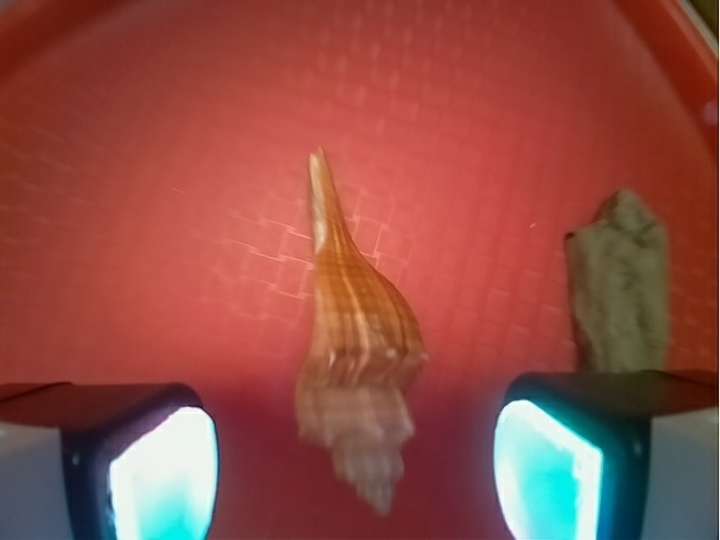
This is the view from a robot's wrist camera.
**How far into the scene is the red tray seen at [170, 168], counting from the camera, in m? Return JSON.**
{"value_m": 0.111}

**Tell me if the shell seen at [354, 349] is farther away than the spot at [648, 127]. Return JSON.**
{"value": false}

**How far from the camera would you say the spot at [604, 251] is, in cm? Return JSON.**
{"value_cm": 11.1}

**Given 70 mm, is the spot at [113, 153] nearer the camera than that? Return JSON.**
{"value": false}

